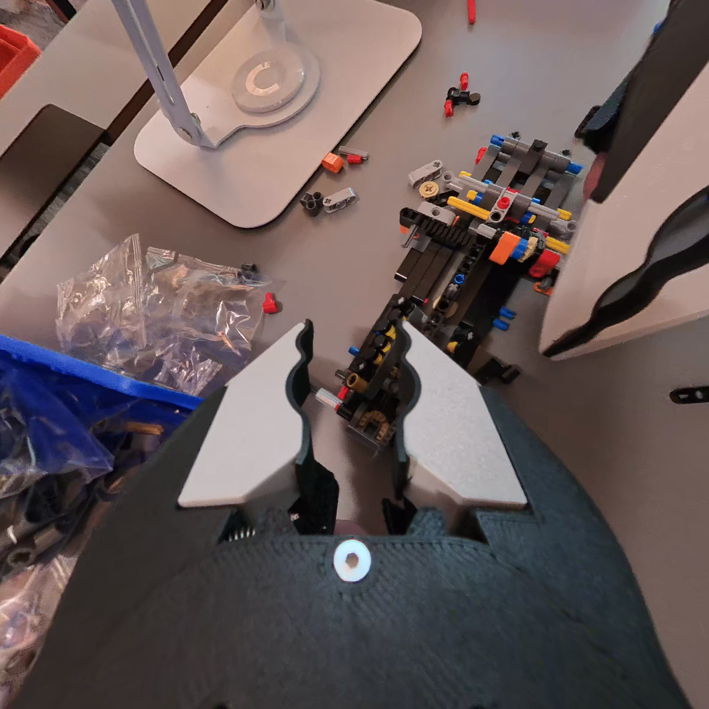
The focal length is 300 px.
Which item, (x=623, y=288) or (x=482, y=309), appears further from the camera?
(x=482, y=309)

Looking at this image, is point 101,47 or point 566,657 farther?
point 101,47

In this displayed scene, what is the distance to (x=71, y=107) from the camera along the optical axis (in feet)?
0.955

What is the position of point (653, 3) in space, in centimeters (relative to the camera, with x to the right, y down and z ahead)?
(21.0, -24.7, 20.9)

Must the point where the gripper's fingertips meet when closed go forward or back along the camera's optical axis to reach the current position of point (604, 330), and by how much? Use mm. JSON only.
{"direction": "back", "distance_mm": 38}

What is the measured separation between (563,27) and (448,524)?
0.342 m

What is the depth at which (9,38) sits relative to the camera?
1.276 metres

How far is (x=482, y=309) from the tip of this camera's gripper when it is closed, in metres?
0.077

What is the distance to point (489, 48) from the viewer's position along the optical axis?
0.224m

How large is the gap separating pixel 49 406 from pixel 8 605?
71 mm

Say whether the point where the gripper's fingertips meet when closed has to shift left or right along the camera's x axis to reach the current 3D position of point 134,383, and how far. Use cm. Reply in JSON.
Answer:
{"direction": "left", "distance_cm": 6.8}

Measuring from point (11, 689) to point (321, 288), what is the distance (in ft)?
0.700

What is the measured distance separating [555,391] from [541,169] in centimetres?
13.6

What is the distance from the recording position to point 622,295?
128 millimetres

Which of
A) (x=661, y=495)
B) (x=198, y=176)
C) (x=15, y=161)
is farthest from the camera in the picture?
(x=15, y=161)

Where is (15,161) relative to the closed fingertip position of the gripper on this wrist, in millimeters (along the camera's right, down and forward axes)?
(-327, -170, 135)

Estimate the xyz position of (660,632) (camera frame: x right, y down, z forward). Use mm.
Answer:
(137, 125, 134)

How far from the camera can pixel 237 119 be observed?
23.9 centimetres

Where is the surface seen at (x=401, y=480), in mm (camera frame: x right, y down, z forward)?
(12, 31, 74)

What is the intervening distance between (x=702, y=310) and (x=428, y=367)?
0.092m

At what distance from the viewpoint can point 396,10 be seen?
244 mm

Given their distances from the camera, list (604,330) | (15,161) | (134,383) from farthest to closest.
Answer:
1. (15,161)
2. (604,330)
3. (134,383)

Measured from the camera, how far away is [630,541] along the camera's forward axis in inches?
5.63

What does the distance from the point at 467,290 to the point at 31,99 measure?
0.475 meters

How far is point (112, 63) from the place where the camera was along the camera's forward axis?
0.971 feet

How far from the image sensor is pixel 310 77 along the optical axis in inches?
9.33

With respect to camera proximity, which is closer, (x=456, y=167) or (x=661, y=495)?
(x=661, y=495)
